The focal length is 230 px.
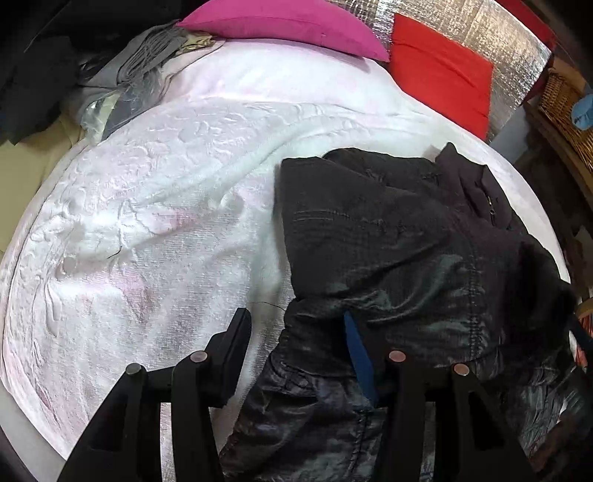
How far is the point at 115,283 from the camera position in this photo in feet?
0.48

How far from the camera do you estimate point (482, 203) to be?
0.747 ft

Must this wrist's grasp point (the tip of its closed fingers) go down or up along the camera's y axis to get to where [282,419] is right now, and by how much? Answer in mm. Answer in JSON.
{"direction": "down", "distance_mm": 63}

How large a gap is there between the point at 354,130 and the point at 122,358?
1.240 feet

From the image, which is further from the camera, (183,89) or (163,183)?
(183,89)

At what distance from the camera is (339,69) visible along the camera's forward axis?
12.39 inches

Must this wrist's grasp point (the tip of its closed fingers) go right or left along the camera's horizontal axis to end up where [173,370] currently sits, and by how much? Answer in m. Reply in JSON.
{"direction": "left", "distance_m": 0.045}

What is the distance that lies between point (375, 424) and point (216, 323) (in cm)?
12.3

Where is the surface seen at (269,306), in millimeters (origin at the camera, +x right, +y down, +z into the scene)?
(-18, 35, 153)

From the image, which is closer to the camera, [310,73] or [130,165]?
[130,165]

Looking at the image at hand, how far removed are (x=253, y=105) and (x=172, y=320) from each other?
33.1 centimetres

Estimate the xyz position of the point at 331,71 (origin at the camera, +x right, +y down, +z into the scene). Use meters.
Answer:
(0.066, -0.337, 0.315)

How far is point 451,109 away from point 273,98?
0.54 meters

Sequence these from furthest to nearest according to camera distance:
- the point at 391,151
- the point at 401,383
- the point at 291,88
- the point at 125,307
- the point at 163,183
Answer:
the point at 291,88 > the point at 391,151 > the point at 163,183 > the point at 125,307 > the point at 401,383

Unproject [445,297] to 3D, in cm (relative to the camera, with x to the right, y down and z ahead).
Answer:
(11.0, 3.1, 14.0)

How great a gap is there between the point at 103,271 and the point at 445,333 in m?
0.28

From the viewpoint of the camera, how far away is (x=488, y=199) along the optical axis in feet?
0.79

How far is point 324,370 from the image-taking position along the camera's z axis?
0.11 meters

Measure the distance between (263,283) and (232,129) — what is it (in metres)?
0.21

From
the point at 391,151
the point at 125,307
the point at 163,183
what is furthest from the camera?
the point at 391,151

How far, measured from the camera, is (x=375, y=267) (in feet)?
0.46

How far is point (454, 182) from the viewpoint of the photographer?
23.4cm

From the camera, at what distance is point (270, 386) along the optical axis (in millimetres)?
117

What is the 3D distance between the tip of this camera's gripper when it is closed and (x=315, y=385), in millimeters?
44

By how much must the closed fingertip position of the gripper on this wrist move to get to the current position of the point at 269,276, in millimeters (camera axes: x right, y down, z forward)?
(-19, -19, 32)

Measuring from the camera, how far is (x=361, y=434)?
0.355 feet

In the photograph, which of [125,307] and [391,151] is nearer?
[125,307]
